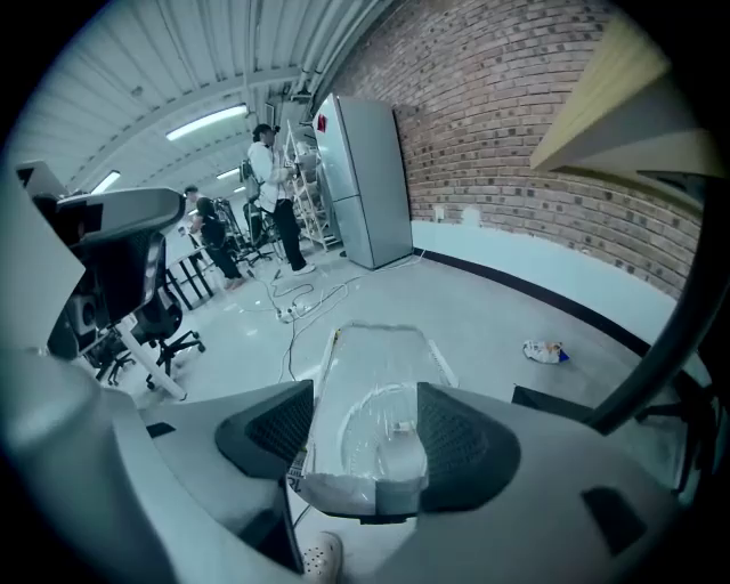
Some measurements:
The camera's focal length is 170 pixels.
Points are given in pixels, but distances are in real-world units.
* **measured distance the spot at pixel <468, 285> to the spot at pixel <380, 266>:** 2.7 ft
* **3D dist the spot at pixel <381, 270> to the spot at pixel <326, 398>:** 3.9 ft
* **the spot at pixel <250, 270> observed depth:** 9.3 ft
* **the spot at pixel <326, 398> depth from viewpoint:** 2.1 ft
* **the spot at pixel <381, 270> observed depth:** 5.2 ft
